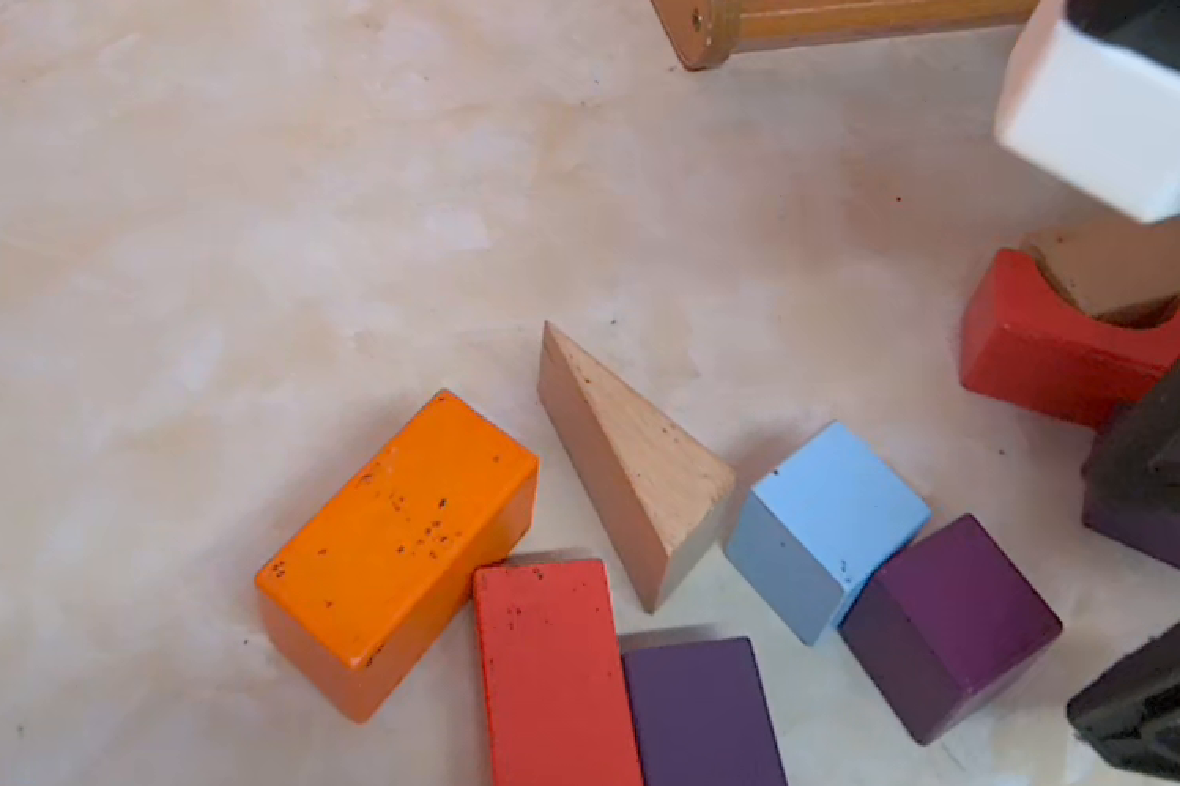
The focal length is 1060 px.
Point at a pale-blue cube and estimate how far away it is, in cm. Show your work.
Position in the image: (834, 509)
Opposite edges: (760, 591), (882, 462)
Apparent span = sqrt((882 - 760)**2 + (591 - 462)**2) = 178 px
True span ~ 4.0 cm
Depth = focal length * true span / apparent span = 1060 * 4.0 / 178 = 23.8 cm
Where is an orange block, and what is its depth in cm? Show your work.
Position in the image: (361, 588)
Opposite edges: (336, 495), (460, 603)
Apparent span = sqrt((460 - 336)**2 + (603 - 495)**2) = 164 px
True span ~ 3.4 cm
Depth = focal length * true span / apparent span = 1060 * 3.4 / 164 = 22.0 cm
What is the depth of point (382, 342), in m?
0.29
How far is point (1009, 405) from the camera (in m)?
0.29
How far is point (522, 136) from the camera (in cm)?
34.6
